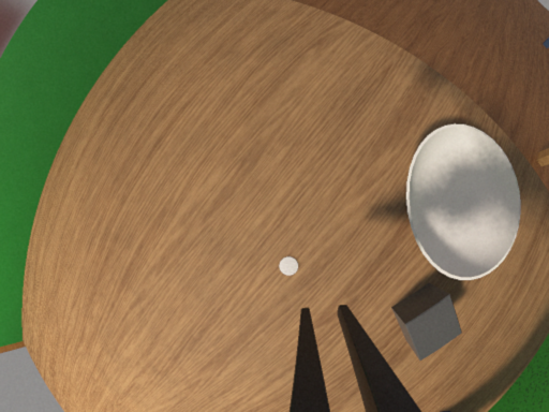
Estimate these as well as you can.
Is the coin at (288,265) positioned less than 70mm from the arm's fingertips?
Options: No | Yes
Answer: No
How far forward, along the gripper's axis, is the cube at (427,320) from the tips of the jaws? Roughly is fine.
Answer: 16mm.
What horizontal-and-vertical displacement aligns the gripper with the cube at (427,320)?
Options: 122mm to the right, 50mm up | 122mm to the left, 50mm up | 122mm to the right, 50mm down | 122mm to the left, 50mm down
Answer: 122mm to the right, 50mm down
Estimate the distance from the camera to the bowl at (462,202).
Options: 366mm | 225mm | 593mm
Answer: 225mm
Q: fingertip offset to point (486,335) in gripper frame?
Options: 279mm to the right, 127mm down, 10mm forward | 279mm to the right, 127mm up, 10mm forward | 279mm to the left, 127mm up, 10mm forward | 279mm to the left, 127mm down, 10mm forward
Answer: 279mm to the right, 127mm down, 10mm forward
